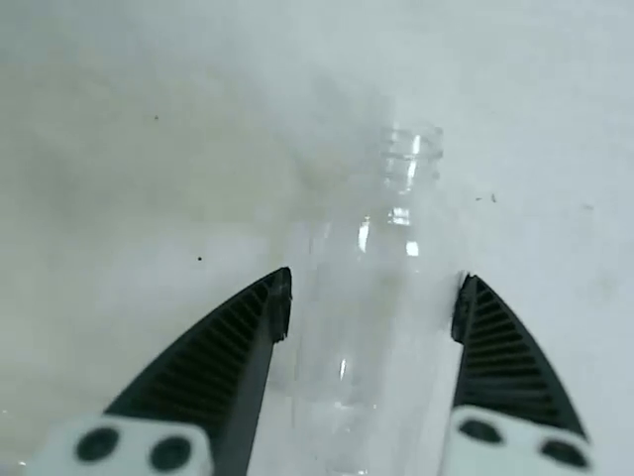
| the point at (54, 212) depth value | 5.2in |
| the point at (358, 27) camera distance | 4.6in |
| range to the point at (255, 345) | 4.1in |
| the point at (163, 242) range from camera | 5.4in |
| the point at (274, 33) camera range | 4.6in |
